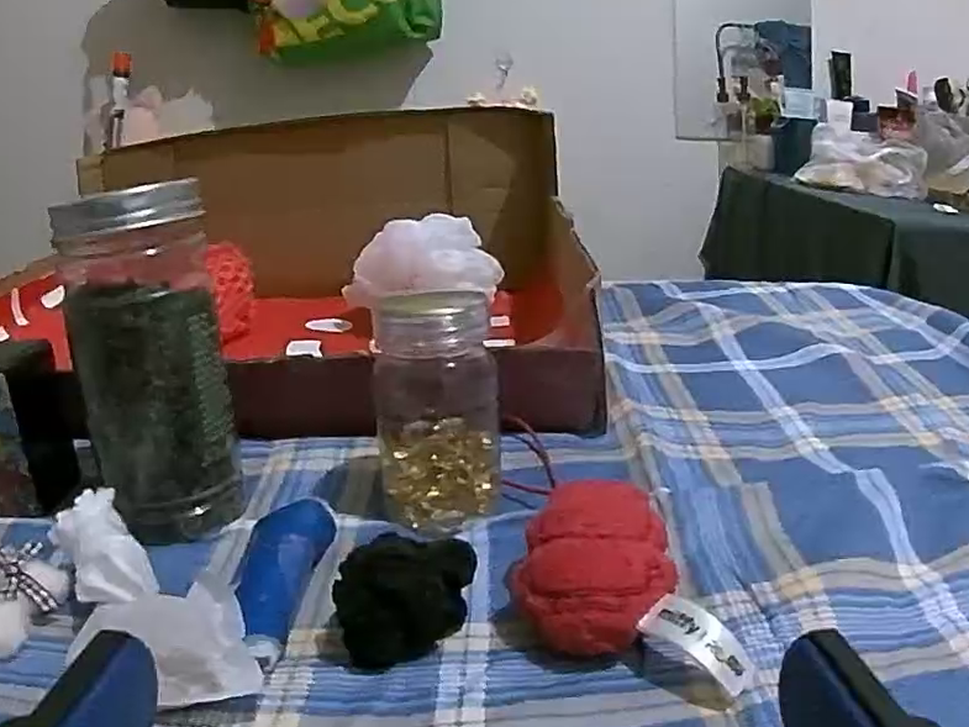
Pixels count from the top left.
How wide should I open the fingers to get around the black pom-pom located at x=398, y=596, in metres? Reply in plain English.
Best guess: 0.035 meters.

Let me know the depth of the blue tube located at x=288, y=546. (Unit: metres) Reply in plain English.
That's 0.231 meters.

If I'm looking through this camera, how far away is the metal lid located at x=164, y=200, in metres? Reply in plain English.
0.224 meters, roughly.

